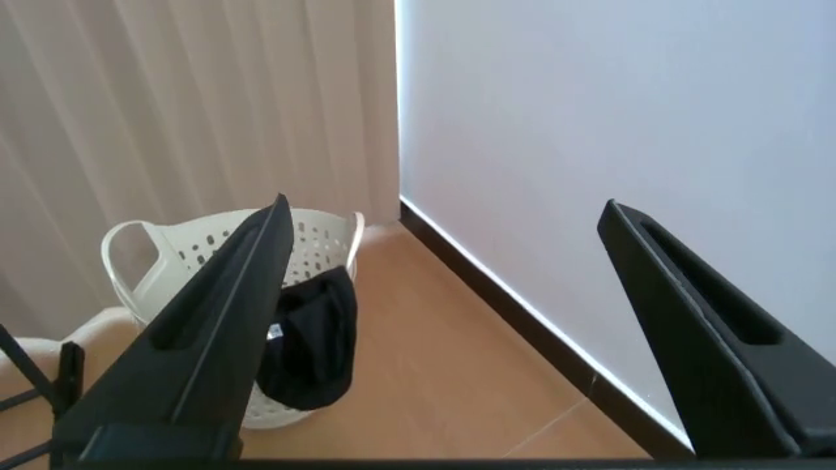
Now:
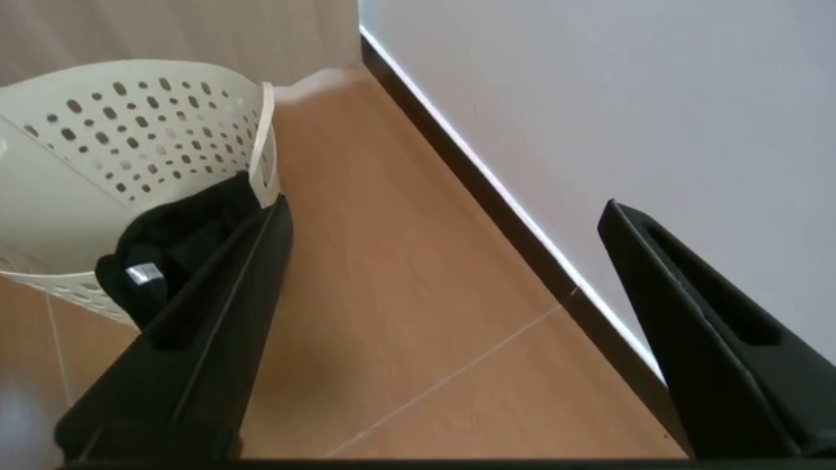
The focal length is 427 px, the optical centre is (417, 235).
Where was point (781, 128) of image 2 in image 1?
[690, 214]
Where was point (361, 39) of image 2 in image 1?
[400, 203]
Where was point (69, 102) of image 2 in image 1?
[208, 237]
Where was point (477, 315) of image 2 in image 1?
[512, 406]
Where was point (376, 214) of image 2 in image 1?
[419, 329]
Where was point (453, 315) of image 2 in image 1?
[491, 406]
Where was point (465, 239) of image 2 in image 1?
[495, 346]
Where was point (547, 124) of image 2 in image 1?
[549, 241]
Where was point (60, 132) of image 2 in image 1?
[197, 257]
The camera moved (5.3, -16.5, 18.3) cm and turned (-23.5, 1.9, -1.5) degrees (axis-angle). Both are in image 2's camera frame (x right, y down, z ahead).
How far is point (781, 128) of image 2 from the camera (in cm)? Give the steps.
Match in image 1: (690, 214)
Lens distortion: small
Corrected for the turn = (690, 214) rotated by (23.5, -1.9, 1.5) degrees = (701, 35)
Shift in y = 35 - 128 = -93 px
Pixels from centre = 35 - 235 = -200 px
Depth = (focal length · move down - pixels from centre · move ahead) / shift = (427 · (-16.5) - (-200) · 18.3) / (-93) = (-7045.5 - (-3660)) / (-93) = -3385.5 / (-93) = 36.4 cm
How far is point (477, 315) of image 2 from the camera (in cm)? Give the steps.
Match in image 1: (512, 406)
Lens distortion: small
Corrected for the turn = (512, 406) rotated by (23.5, -1.9, 1.5) degrees = (489, 224)
Shift in y = 224 - 315 = -91 px
Pixels from centre = 224 - 235 = -11 px
Depth = (focal length · move down - pixels from centre · move ahead) / shift = (427 · (-16.5) - (-11) · 18.3) / (-91) = (-7045.5 - (-201.3)) / (-91) = -6844.2 / (-91) = 75.2 cm
